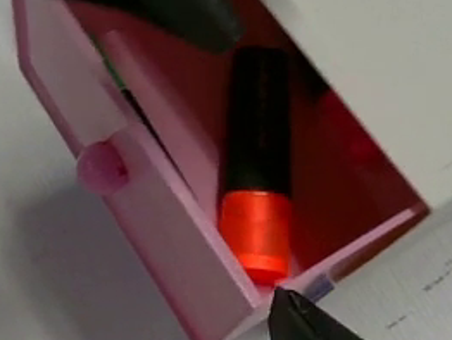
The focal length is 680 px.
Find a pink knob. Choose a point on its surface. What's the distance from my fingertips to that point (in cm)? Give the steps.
Where the fingertips would meet: at (121, 306), depth ≈ 14.9 cm
Pink knob: at (102, 170), depth ≈ 23.8 cm
Forward = object depth - fingertip depth = 23.8 - 14.9 = 8.9 cm
Right of the fingertips ≈ -1.1 cm
Down from the fingertips ≈ -3.8 cm
Total distance = √(forward² + right² + down²) = √(8.9² + (-1.1)² + (-3.8)²) = 9.7 cm
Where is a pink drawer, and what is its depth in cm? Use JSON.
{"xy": [156, 182], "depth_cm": 21.4}
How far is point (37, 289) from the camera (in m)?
0.344
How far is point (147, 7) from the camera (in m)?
0.171
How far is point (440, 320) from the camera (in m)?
0.369
